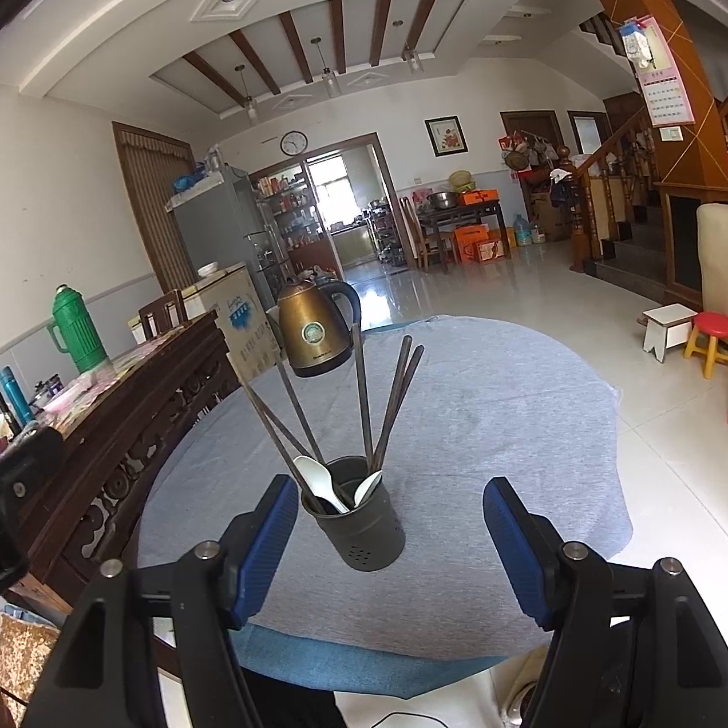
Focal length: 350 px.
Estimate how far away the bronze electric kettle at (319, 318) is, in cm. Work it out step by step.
Physical span ~ 21.0 cm
Edges: (313, 283), (330, 370)
Span in the image = sqrt((330 - 313)**2 + (370 - 283)**2) = 89 px
Depth = focal length * physical span / span in the image = 350 * 21.0 / 89 = 82.6 cm
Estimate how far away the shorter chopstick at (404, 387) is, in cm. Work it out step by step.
Physical span ~ 11.5 cm
Edges: (375, 468), (420, 344)
Span in the image = sqrt((420 - 375)**2 + (468 - 344)**2) = 132 px
Depth = focal length * physical span / span in the image = 350 * 11.5 / 132 = 30.5 cm
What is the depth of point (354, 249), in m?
4.861
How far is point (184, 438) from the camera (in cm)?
74.7
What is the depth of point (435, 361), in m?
0.712
